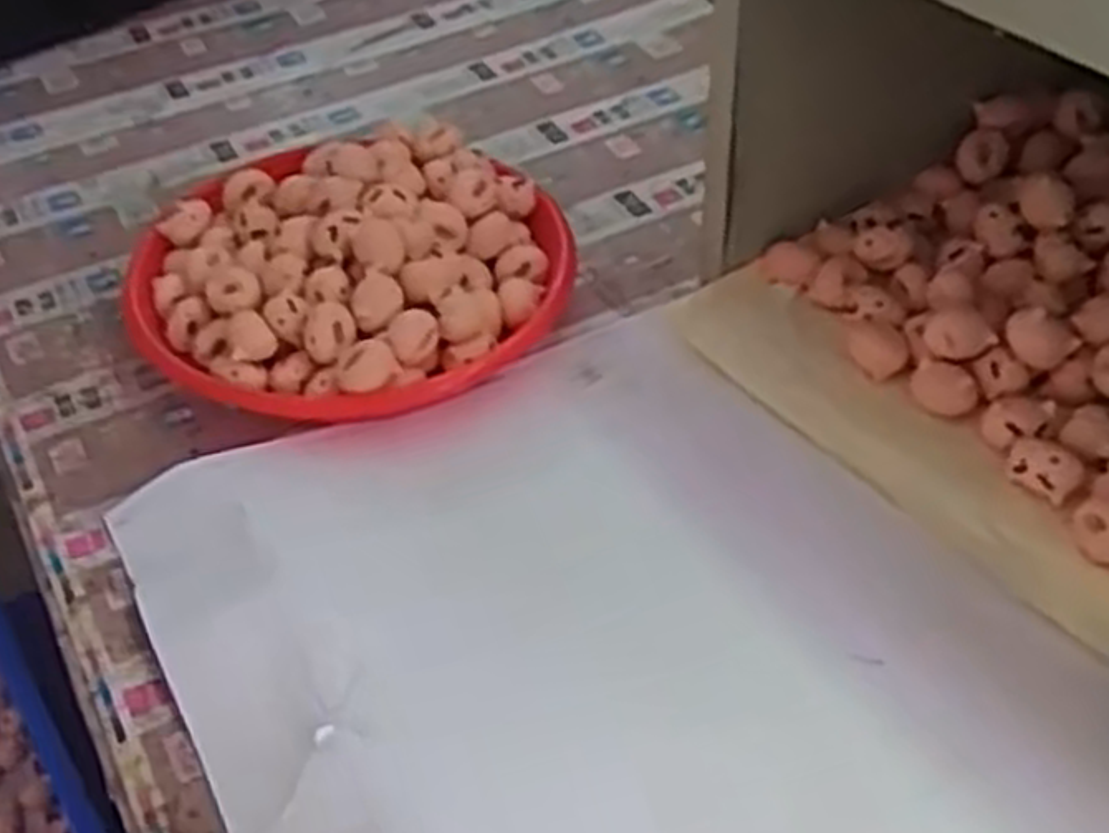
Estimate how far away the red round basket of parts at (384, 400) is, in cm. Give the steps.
Edge pixels: (133, 251), (555, 326)
True span ≈ 23.3 cm
Span in the image = √((555 - 133)² + (326 - 251)²) = 429 px
Focal length ≈ 1280 px
Distance = focal length · true span / span in the image = 1280 · 23.3 / 429 = 69.5 cm
